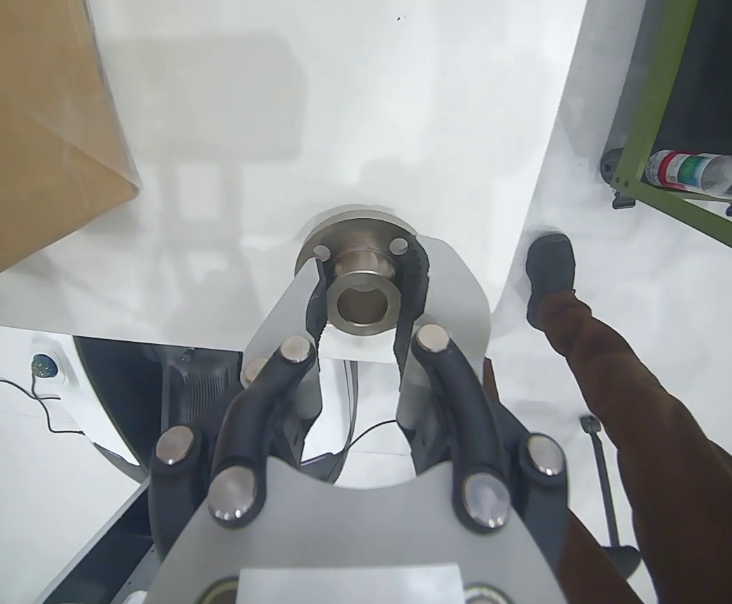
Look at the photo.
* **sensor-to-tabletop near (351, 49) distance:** 10.1 cm.
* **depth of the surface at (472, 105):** 10.9 cm.
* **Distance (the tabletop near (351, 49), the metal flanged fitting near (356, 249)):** 6.7 cm.
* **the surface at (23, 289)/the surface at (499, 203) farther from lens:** The surface at (23, 289).
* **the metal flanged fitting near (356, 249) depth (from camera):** 12.1 cm.
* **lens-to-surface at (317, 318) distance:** 10.8 cm.
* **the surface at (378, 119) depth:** 11.3 cm.
